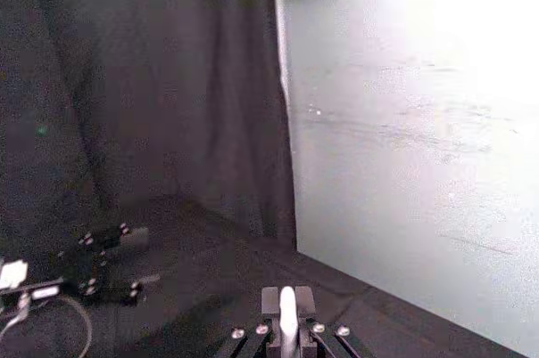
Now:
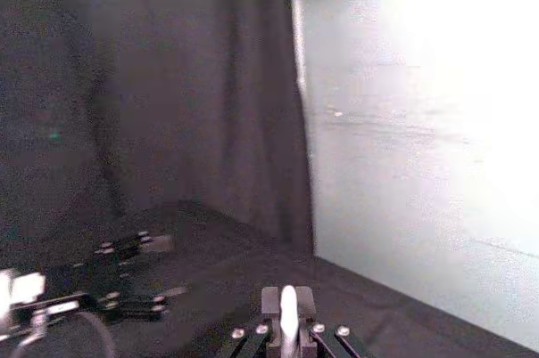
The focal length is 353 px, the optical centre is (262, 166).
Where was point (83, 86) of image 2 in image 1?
[69, 83]
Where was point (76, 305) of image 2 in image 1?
[57, 290]
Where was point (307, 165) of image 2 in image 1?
[289, 162]
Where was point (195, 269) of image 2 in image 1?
[174, 260]
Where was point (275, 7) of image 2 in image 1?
[258, 9]
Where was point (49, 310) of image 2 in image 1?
[33, 295]
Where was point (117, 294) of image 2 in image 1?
[96, 280]
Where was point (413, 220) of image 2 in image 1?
[387, 216]
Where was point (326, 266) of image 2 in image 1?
[297, 258]
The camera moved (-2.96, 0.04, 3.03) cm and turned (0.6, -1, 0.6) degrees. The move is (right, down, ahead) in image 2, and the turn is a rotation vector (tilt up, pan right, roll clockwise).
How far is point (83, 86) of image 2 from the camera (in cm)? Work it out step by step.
In image 1: (69, 83)
Lens distortion: small
With the camera's turn undone = (69, 83) rotated by (-0.6, 1, -0.6) degrees = (77, 90)
Shift in x = 77 - 83 = -6 px, too small to triangulate
Estimated depth ≈ 71.5 cm
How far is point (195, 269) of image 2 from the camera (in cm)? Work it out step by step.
In image 1: (174, 260)
Lens distortion: small
With the camera's turn undone = (174, 260) rotated by (-0.6, 1, -0.6) degrees = (181, 264)
Shift in x = 181 - 195 = -14 px
Pixels from centre = 181 - 262 = -81 px
Depth = (focal length × move right - pixels from centre × move ahead) / shift = (353 × (-2.96) - (-81) × 3.03) / (-14) = (-1044.88 - (-245.43)) / (-14) = -799.45 / (-14) = 57.1 cm
